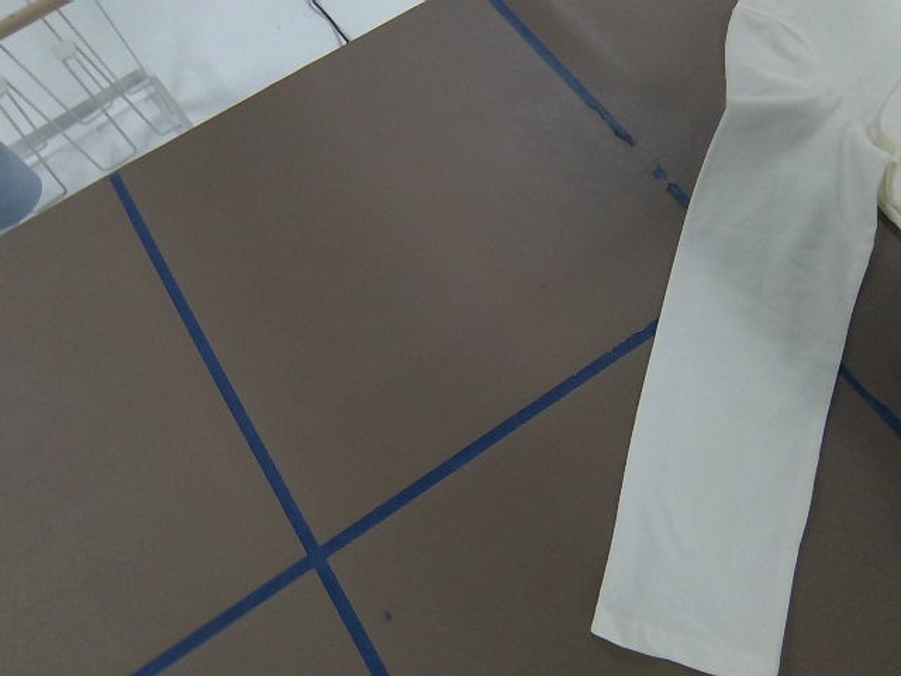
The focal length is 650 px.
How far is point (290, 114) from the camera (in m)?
0.618
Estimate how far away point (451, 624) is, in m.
0.449
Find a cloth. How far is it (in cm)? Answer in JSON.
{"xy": [803, 155], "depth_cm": 55.8}
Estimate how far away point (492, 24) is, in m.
0.639
